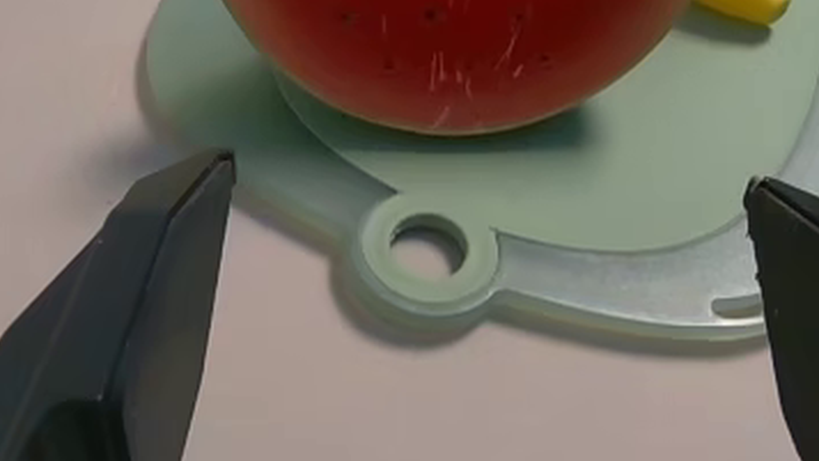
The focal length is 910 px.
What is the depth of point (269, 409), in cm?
20.5
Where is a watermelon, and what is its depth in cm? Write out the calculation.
Position in the image: (427, 19)
Endpoints: (238, 21), (676, 17)
Span in the image = sqrt((676 - 238)**2 + (21 - 17)**2) = 438 px
Physical span ~ 11.3 cm
Depth = focal length * physical span / span in the image = 910 * 11.3 / 438 = 23.5 cm
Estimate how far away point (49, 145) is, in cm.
24.5
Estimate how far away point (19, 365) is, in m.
0.08
